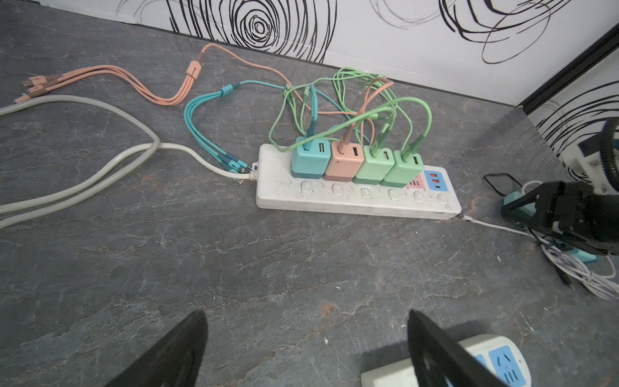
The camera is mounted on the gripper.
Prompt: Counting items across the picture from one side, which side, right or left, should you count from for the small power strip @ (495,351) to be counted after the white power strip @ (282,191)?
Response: left

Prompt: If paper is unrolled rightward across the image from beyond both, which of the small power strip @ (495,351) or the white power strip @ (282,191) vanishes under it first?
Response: the white power strip

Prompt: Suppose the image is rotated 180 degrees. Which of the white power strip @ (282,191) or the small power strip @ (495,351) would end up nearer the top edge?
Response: the small power strip

